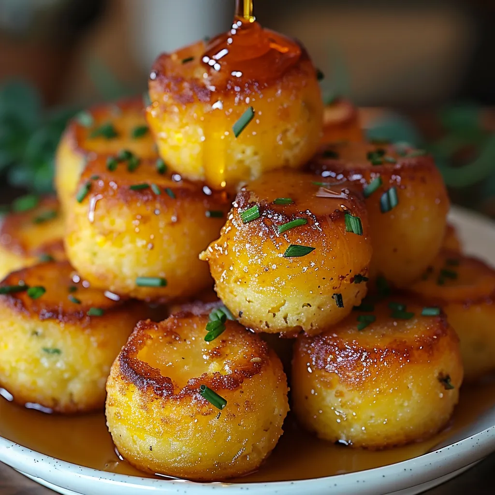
Measure the straight-line distance from the green chive garnish at <151, 282> to the spot at <220, 132>. Use inches.
1.8 inches
How far away from the viewer does the chopped chive at <243, 121> sit (inches)?
10.9 inches
What is the distance between the camera and the green chive garnish at <151, 282> (inches)?
11.3 inches
Find the depth of the spot at <328, 256>. Use inches.
10.3 inches
Find the distance between the round bread bite at <195, 399> and the camera. Use inches.
10.0 inches
Depth to the spot at <76, 378>, please. Use inches.
11.4 inches
depth of the spot at <146, 326>
Use inches.
10.9 inches
What's the depth to the spot at <220, 132> (inches)?
11.1 inches
